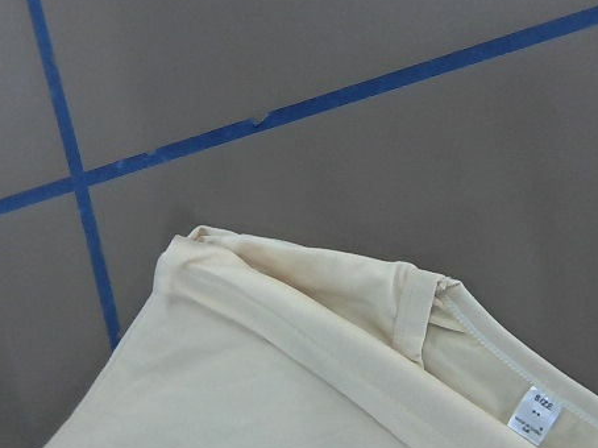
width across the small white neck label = 0.020 meters.
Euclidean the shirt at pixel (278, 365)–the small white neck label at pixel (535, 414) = 0.145 meters.
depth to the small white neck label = 0.331 meters.
